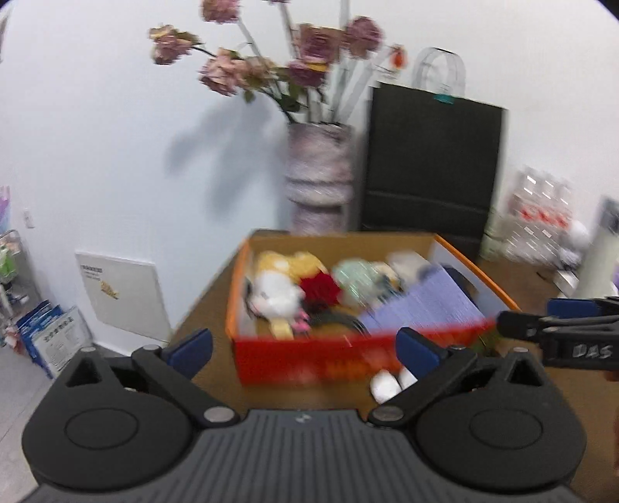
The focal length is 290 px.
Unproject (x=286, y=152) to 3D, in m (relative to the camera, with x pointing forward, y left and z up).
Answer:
(0.584, 0.043, 0.226)

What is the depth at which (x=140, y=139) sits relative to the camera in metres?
0.610

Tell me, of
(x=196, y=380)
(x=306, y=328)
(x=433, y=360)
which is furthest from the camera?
(x=306, y=328)

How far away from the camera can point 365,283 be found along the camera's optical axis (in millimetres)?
369

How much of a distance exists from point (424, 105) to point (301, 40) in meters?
0.237

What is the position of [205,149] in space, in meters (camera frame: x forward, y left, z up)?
(0.604, 0.231, 0.254)

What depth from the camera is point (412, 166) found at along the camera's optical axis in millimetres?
456

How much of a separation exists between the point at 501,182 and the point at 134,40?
0.967 meters

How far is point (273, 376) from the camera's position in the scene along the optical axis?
0.258 metres

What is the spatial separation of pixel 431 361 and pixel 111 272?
1006mm

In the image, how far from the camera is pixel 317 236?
435mm

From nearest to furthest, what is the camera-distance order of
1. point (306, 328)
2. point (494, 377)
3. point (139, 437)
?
point (139, 437)
point (494, 377)
point (306, 328)

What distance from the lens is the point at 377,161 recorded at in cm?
46.2

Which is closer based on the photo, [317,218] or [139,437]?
[139,437]

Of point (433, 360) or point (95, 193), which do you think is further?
point (95, 193)

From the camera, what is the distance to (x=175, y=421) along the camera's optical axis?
53 millimetres

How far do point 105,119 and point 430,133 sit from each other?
807mm

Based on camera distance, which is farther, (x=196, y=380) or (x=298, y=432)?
(x=196, y=380)

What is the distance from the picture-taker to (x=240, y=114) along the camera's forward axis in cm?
55.9

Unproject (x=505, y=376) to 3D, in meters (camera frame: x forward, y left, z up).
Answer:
(0.066, -0.059, -0.035)

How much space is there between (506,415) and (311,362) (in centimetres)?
21.3

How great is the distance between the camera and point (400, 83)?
0.472m

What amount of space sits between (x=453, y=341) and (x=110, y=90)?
92.6 centimetres
